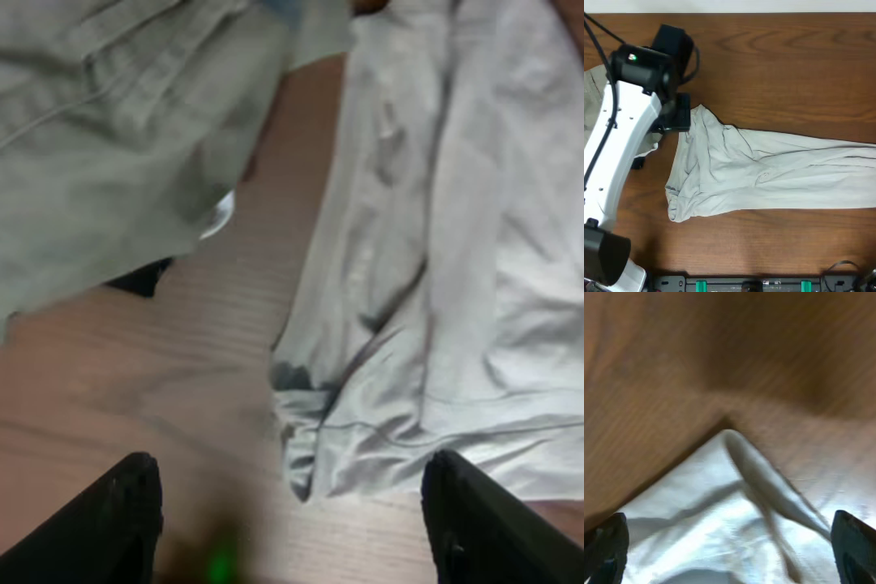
For alignment with the cream garment seen at (548,276), the direction of travel is right.
The gripper's remaining advance to be level with the cream garment seen at (548,276) is 18.7 centimetres.
